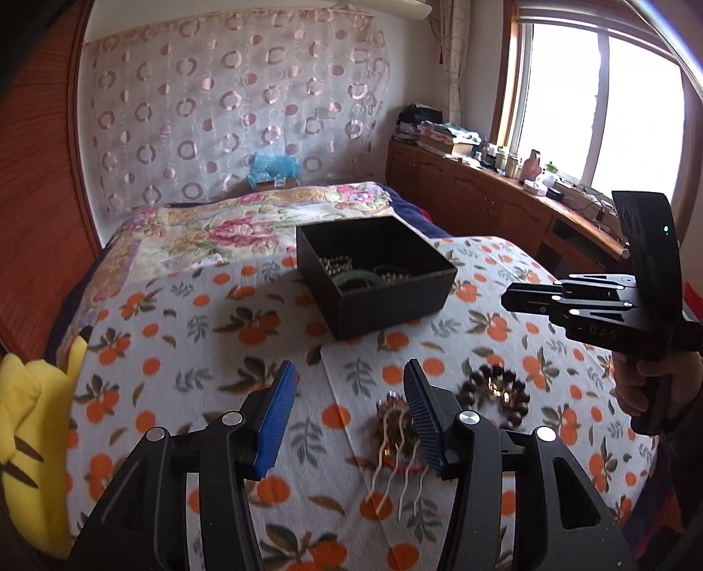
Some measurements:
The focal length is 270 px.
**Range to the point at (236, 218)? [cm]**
108.4 centimetres

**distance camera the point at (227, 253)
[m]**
0.846 metres

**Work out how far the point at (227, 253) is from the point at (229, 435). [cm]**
89.2 centimetres

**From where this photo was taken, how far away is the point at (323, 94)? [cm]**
156.5 centimetres

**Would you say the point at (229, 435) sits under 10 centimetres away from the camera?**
yes

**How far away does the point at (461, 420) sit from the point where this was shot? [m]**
0.071 metres

